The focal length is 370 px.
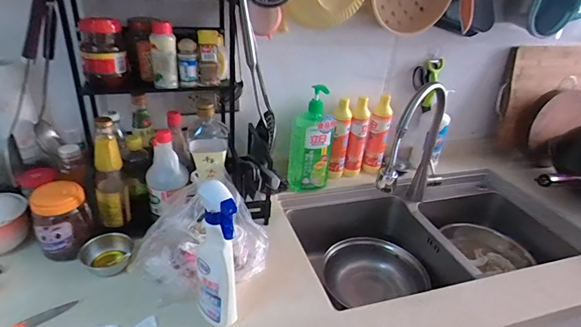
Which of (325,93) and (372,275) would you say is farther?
(372,275)

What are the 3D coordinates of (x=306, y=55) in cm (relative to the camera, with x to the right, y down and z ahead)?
(4.0, -27.8, 95.1)

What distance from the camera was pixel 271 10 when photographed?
2.660 feet

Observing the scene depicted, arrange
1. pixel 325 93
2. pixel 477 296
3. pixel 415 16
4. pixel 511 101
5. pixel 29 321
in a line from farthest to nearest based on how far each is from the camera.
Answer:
pixel 511 101 > pixel 415 16 > pixel 325 93 > pixel 477 296 > pixel 29 321

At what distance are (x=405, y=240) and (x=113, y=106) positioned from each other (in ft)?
2.774

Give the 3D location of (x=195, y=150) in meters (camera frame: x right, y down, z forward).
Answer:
(-0.203, -0.028, 0.780)

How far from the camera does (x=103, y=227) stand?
76.2 cm

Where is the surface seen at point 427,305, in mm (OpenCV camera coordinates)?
(268, 279, 735)

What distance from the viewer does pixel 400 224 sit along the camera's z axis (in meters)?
1.073

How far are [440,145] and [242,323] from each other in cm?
83.1

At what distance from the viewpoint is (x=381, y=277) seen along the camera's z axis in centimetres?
103.5

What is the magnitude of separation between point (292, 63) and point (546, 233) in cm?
87.5

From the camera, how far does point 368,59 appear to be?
1025mm

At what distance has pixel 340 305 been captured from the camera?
881mm

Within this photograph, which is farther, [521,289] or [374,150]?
[374,150]

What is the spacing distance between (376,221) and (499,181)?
45.7 centimetres

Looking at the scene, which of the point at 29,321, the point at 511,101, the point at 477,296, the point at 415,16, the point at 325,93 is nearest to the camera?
the point at 29,321

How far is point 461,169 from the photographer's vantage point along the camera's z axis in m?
1.279

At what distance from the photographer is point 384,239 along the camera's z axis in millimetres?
1083

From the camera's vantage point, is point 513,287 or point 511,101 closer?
point 513,287

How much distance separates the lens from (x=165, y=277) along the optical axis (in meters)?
0.640

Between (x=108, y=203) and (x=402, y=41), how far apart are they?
0.826m

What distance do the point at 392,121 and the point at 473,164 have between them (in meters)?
0.430
